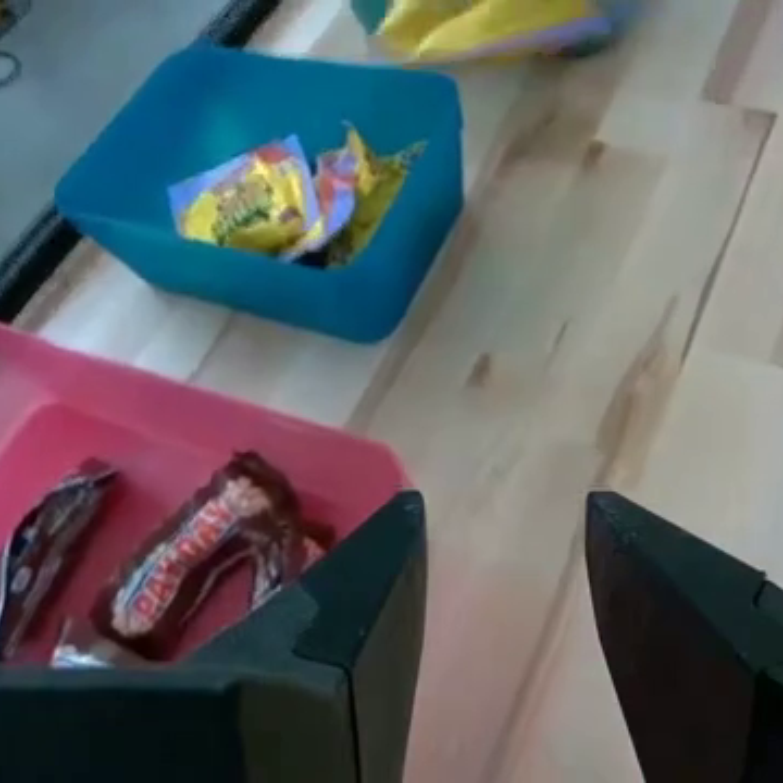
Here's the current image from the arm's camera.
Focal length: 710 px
From the image, estimate how long the brown oblong candy bar at (235,514) really is. Report lengths in centimetres. Leave out the unit.
9.1

Width across the brown oblong candy bar at (235,514), please. Report lengths in centimetres. Leave out the unit.
3.2

I want to know how far the brown oblong candy bar at (235,514) is from the camera. Report lengths in centimetres. Leave out the unit.
28.5

